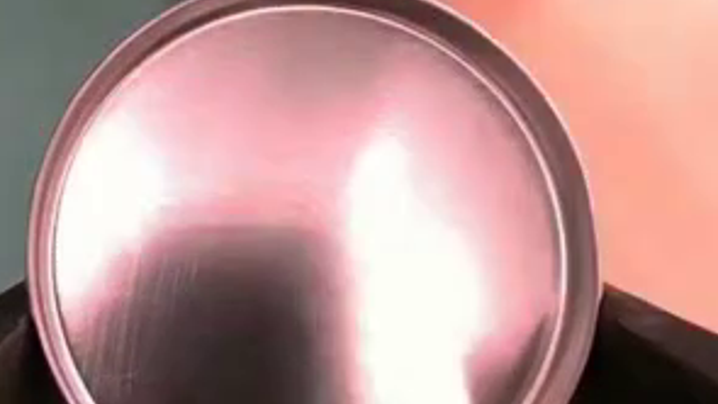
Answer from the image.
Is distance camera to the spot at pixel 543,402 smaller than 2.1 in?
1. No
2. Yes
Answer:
1
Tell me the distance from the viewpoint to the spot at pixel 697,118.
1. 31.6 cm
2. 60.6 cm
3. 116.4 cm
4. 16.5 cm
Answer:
1
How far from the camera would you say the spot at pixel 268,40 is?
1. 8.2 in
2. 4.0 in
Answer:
2
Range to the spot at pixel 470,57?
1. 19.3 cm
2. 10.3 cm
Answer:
2
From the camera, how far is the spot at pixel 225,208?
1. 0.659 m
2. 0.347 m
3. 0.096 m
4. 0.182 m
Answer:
3
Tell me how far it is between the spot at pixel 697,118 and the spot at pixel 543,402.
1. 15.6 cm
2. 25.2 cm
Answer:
2
